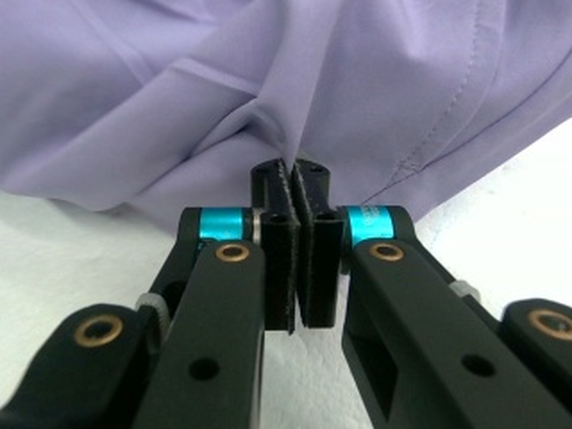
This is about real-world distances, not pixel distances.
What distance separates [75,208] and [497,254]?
0.155 m

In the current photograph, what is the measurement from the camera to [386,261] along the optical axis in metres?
0.073

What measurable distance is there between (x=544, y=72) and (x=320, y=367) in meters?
0.103

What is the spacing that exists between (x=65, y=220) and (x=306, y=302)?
103mm

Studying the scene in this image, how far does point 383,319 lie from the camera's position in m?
0.065

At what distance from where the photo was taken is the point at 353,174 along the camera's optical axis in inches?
4.48

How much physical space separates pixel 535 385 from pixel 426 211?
94mm

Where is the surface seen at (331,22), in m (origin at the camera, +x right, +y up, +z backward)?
(0.010, 0.045, -0.091)

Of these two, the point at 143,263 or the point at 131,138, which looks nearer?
the point at 131,138

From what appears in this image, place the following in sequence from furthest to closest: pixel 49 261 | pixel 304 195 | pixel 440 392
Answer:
pixel 49 261 > pixel 304 195 > pixel 440 392

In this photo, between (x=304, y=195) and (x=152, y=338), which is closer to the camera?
(x=152, y=338)

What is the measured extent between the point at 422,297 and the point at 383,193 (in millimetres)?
57

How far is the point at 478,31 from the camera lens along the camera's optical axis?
104 millimetres

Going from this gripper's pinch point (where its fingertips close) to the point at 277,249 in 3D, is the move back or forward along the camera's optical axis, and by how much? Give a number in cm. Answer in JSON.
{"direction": "back", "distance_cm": 2.7}

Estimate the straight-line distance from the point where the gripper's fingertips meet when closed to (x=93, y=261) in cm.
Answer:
7.2

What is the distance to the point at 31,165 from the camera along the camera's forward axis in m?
0.112

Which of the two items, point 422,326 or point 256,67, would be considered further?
point 256,67

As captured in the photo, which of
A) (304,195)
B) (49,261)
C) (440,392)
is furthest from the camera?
(49,261)

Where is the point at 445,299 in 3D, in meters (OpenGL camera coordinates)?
(0.025, -0.014, -0.064)

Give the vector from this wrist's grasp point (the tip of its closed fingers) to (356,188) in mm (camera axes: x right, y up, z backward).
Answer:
(21, 14, -5)

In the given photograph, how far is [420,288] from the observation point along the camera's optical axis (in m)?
0.067

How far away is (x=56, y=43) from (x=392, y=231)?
94 mm

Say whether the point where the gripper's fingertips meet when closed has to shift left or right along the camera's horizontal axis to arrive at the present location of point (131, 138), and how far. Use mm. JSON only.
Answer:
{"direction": "left", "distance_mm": 41}

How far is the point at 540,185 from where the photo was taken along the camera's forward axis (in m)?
0.154

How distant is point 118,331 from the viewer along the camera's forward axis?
5.6cm

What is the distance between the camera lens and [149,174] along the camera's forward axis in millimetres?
112

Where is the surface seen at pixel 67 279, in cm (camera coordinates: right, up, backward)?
(-7.6, -2.3, -13.0)
